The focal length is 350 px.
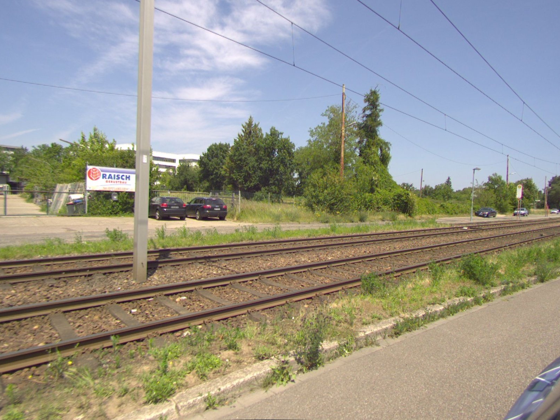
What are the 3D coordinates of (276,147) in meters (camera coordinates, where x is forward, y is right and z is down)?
(65.34, -0.73, -11.31)

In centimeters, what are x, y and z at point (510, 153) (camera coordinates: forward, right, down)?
(7080, 4597, -1092)

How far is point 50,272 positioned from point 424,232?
17.5 m

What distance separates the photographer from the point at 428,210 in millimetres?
40827

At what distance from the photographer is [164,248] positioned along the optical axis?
9264mm

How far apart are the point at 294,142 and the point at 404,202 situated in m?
37.3

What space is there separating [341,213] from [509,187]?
168 feet

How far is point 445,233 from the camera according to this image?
59.1 feet

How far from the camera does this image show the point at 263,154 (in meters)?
66.3

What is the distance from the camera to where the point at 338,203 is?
28116mm

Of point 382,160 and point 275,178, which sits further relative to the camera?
point 275,178

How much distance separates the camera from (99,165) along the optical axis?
2546 centimetres

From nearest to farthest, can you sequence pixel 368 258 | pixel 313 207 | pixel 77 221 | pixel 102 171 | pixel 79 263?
pixel 79 263 < pixel 368 258 < pixel 77 221 < pixel 102 171 < pixel 313 207

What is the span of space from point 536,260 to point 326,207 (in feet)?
63.6

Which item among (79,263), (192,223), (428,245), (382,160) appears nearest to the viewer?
(79,263)

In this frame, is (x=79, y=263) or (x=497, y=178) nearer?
(x=79, y=263)

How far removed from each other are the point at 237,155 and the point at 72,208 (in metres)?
45.0

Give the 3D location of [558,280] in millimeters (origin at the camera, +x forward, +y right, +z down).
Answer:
(7368, 5724, 1399)

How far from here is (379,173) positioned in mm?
48322

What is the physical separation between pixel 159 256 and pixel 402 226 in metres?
15.2

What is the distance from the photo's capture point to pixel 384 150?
4988 cm

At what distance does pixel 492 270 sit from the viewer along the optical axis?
23.8 feet

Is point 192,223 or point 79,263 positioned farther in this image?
point 192,223
